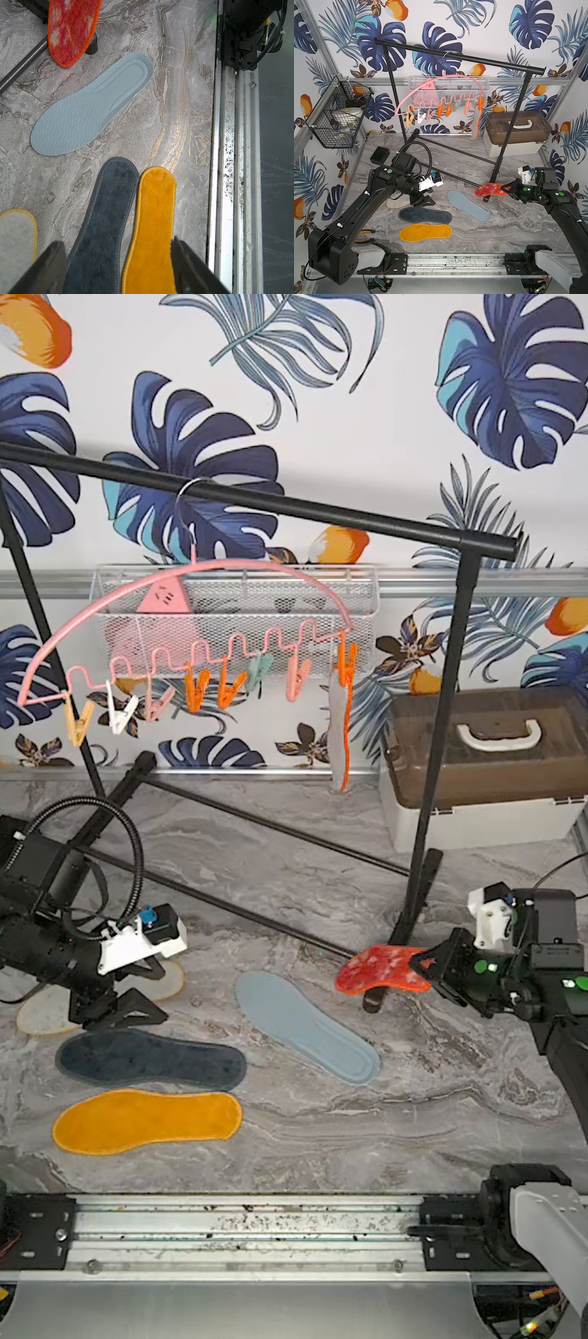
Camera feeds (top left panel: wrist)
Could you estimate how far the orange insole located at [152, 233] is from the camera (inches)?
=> 10.7 inches
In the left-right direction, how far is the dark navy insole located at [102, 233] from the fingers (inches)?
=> 1.0 inches left
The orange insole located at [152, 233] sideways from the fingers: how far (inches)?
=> 1.9 inches right
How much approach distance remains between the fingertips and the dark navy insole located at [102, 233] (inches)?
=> 4.8 inches
